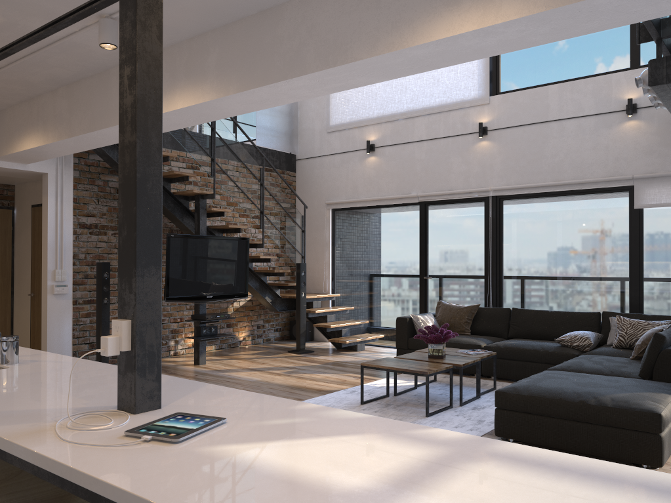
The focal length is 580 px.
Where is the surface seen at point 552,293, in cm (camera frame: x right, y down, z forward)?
(257, 50, 689)

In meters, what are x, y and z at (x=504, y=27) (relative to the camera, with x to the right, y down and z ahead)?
(0.74, -0.98, 2.57)

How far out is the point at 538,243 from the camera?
7002 mm

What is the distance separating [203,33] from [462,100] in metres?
4.58

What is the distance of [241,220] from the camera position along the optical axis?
8419 millimetres

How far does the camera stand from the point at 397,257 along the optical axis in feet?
26.9

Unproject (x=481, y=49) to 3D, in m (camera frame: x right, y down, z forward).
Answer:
(0.70, -0.98, 2.83)

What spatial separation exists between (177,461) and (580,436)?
2914 mm

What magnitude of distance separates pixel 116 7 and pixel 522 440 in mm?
3639

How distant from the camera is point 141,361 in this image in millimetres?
1835

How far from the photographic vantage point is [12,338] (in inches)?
107

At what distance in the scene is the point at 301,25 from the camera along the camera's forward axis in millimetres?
3238

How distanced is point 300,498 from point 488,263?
6.50 m

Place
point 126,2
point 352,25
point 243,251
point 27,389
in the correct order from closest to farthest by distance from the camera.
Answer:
point 126,2 < point 27,389 < point 352,25 < point 243,251

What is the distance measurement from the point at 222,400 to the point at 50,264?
5.03 meters

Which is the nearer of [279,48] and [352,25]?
[352,25]

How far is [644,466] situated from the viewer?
11.0 ft

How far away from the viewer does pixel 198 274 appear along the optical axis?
21.7ft

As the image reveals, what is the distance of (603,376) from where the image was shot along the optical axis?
13.9 ft

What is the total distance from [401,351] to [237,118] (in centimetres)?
422

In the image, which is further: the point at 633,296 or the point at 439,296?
the point at 439,296

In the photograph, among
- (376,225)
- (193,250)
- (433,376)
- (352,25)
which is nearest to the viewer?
(352,25)

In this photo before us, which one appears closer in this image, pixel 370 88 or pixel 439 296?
pixel 439 296
